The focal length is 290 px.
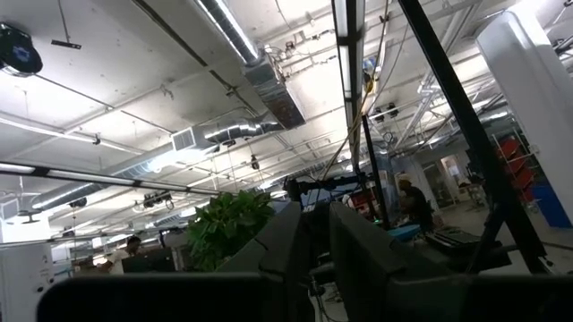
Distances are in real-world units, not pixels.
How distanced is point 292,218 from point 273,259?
1.02 inches

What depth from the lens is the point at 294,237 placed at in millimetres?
75

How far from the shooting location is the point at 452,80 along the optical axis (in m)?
0.73

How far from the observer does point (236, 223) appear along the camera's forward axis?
62.2 cm

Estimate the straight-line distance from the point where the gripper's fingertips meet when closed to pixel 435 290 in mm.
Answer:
68

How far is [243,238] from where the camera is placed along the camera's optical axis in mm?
628

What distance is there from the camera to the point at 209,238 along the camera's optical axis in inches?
24.37

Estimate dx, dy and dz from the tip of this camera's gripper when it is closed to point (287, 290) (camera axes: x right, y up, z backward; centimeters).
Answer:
(-1.0, -0.7, 5.0)

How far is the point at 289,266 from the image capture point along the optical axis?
0.207ft

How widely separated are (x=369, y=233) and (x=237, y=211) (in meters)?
0.58

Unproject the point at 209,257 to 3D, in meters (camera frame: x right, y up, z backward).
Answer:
(-0.170, -0.201, -0.621)

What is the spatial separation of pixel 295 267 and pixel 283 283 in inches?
0.71

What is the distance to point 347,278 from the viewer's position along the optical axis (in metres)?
0.08

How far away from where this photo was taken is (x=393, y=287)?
56mm

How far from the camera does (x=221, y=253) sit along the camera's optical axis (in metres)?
0.62

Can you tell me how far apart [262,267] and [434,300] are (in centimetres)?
3.2

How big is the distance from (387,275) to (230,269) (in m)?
0.03

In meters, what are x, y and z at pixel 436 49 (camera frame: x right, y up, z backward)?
(0.388, 0.301, -0.758)

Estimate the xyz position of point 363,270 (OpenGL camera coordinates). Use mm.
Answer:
(18, -26, -69)
